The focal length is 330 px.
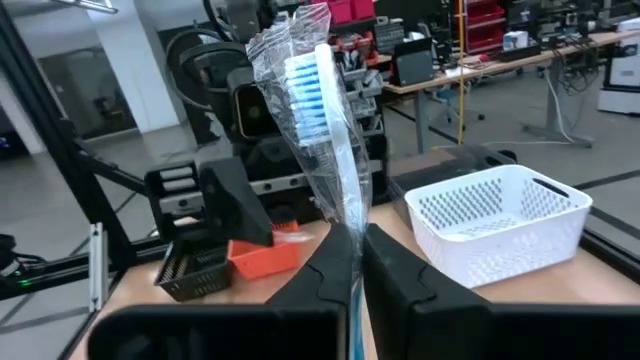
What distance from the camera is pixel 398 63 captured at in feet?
6.76

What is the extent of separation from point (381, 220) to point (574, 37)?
2623 millimetres

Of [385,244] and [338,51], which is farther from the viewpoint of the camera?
[338,51]

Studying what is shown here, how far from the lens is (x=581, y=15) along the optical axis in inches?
94.68

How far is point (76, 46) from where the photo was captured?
4400 mm

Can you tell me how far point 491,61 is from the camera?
219.9 cm

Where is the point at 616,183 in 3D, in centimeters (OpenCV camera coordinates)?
(186.0, 1.4, 201.4)

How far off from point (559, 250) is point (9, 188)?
5.91 meters

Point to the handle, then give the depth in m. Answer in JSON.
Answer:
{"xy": [348, 225], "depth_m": 0.102}

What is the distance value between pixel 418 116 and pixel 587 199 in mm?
2303

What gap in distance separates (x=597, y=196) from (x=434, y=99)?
82.03 inches

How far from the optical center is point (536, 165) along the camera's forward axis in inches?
93.52

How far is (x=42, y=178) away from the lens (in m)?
4.43

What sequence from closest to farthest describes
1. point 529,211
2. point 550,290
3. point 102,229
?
point 550,290 < point 529,211 < point 102,229

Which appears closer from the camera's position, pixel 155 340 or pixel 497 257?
pixel 155 340

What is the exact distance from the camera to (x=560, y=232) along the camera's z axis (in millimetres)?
383

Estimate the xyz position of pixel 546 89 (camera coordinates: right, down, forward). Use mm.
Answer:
(2759, -1127, 3919)

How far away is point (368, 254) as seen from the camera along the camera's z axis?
0.09 metres
